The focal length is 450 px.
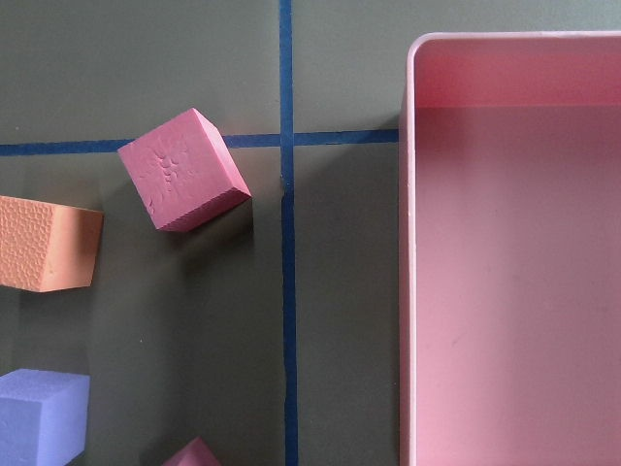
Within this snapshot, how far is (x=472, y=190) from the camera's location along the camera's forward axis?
0.341 metres

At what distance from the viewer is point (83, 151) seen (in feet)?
1.201

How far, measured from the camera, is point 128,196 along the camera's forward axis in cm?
36.2

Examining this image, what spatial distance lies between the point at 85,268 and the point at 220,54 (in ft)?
0.656

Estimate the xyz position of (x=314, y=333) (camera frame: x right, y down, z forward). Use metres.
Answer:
(0.002, 0.079, 0.349)

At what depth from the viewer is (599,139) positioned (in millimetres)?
336

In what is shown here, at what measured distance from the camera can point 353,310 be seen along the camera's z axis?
0.347m

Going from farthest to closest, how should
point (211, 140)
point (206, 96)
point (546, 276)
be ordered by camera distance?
point (206, 96) → point (546, 276) → point (211, 140)

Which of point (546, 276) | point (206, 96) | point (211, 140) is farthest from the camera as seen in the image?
point (206, 96)

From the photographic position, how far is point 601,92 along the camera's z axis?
0.317 metres

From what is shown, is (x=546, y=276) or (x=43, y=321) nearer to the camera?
(x=546, y=276)

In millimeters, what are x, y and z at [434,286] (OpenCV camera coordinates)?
(93, 42, 341)

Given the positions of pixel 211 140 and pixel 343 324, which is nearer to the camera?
pixel 211 140

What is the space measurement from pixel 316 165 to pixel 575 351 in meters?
0.239

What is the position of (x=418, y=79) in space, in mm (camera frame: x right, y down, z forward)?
(71, -101, 297)

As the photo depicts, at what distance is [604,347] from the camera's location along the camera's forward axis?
0.331m

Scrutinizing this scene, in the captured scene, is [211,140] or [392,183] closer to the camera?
[211,140]

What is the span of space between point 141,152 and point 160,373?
17.4 cm

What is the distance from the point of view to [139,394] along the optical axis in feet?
1.172

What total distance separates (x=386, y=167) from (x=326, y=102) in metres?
0.070

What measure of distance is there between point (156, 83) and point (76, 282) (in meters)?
0.168

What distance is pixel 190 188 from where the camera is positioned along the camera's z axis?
11.79 inches

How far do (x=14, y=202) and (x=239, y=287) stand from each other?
0.546 ft
